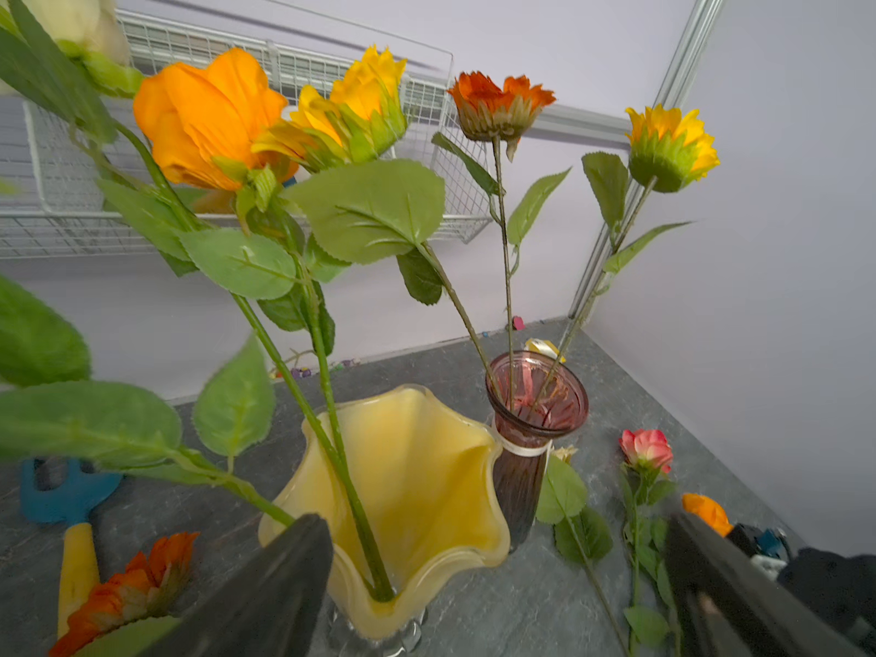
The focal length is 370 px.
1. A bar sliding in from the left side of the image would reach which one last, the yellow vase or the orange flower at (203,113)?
the yellow vase
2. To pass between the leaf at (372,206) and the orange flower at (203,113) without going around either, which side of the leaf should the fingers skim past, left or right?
left
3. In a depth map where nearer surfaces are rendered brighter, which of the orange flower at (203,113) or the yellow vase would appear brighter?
the orange flower
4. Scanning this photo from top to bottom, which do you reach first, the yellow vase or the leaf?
the leaf
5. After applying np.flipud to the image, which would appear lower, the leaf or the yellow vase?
the leaf
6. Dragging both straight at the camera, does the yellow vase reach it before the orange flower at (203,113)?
no
